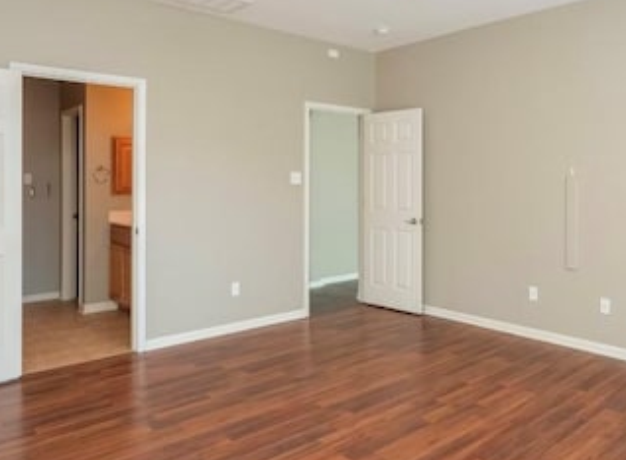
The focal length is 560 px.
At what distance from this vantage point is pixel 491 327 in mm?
5048

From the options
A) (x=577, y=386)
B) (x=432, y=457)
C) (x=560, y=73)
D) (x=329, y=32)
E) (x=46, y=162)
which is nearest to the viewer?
(x=432, y=457)

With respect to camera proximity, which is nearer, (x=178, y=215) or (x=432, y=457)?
(x=432, y=457)

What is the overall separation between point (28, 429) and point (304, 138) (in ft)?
10.9

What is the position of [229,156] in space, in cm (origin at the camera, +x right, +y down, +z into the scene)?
(-72, -68, 511)

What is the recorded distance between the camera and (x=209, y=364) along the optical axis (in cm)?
436

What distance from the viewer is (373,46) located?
228 inches

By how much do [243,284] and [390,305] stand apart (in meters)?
1.63

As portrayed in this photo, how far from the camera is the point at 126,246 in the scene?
19.4 feet

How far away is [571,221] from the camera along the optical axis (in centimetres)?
434

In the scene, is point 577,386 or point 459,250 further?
point 459,250

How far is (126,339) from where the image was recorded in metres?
5.10

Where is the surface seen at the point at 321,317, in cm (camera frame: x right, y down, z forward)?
(13, 86, 571)

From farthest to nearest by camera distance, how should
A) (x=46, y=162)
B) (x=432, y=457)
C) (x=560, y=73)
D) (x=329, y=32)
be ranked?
1. (x=46, y=162)
2. (x=329, y=32)
3. (x=560, y=73)
4. (x=432, y=457)

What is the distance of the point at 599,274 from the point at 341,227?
13.4ft

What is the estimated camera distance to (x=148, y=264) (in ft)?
15.6

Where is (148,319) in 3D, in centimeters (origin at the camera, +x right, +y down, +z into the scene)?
(-128, 70, 477)

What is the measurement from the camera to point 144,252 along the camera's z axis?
4720 mm

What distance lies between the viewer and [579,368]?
393cm

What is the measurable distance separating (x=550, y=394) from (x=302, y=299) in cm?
273

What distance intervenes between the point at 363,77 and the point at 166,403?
3.92m

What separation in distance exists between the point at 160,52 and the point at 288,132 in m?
1.37

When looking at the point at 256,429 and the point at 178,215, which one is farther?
the point at 178,215
